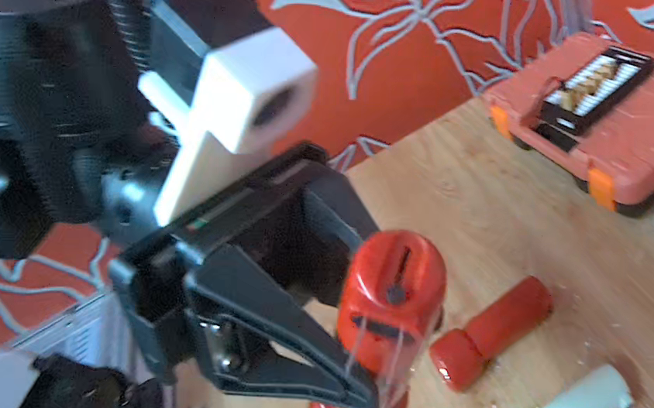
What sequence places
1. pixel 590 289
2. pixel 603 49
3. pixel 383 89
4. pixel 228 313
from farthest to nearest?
pixel 383 89 → pixel 603 49 → pixel 590 289 → pixel 228 313

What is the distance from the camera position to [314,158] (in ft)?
0.840

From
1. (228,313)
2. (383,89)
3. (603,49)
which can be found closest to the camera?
(228,313)

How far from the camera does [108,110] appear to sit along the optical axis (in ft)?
0.788

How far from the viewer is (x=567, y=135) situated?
0.549m

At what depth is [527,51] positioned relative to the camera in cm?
82.8

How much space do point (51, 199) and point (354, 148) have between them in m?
0.605

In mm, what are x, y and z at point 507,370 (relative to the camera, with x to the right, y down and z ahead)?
(167, 144, 467)

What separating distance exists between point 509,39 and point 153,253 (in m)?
0.748

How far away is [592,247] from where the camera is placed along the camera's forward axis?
507 mm

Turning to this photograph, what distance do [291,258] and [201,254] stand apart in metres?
0.040

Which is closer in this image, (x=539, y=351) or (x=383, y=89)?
(x=539, y=351)

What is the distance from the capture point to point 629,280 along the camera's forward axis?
46.2 centimetres

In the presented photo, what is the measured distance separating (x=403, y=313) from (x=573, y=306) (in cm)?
37.2

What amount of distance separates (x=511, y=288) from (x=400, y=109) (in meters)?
0.383

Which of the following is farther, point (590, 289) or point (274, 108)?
point (590, 289)

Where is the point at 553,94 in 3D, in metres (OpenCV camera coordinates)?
(0.274, -0.125, 0.581)

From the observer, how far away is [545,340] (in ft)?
1.528

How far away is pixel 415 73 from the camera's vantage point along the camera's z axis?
79.8 centimetres

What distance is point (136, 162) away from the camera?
245mm

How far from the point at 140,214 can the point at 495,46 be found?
714 mm

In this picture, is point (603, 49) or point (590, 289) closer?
point (590, 289)

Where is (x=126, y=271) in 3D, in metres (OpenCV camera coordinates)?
(-0.065, 0.021, 0.209)
